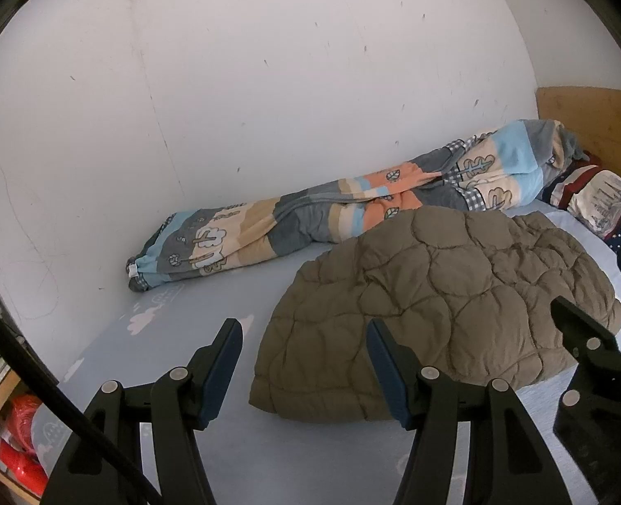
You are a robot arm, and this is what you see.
### How far is the surface at (222, 375) from where the picture was taken (millimeters)? A rough figure will do. Number only.
83

### How far is the surface at (467, 269) from where the picture was taken (millimeters)? A rough figure will do. Number only.
269

### How far is the surface at (356, 344) from where the picture was taken (millimeters)? A rough figure will do. Number only.
253

